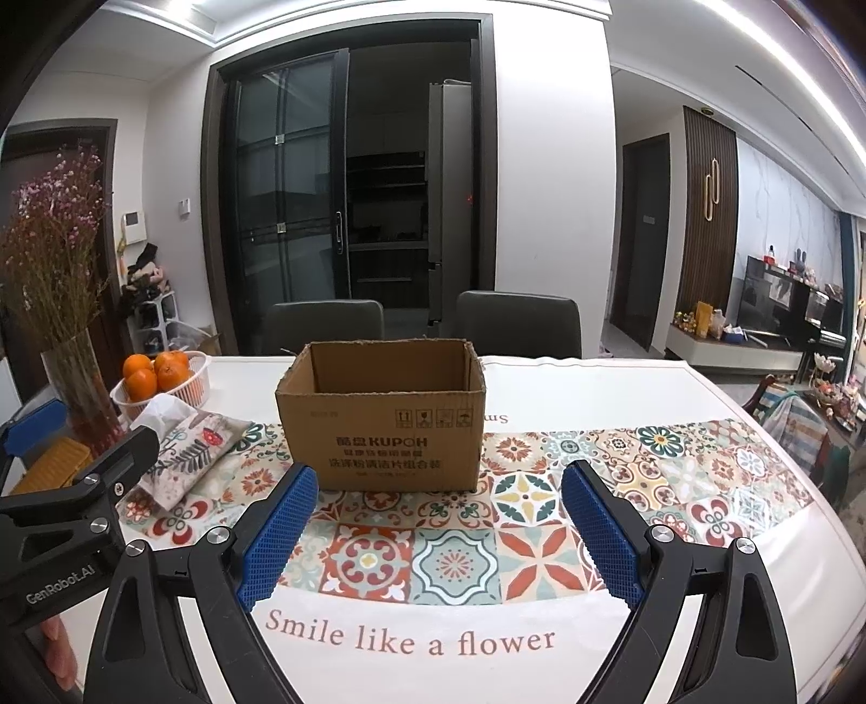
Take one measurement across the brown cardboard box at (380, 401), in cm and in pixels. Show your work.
True span ~ 20.1 cm
Edges: (380, 341), (380, 490)
Apparent span = 490 - 341 = 149 px
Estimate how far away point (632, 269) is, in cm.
303.6
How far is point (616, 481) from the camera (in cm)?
40.2
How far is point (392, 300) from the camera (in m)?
3.427
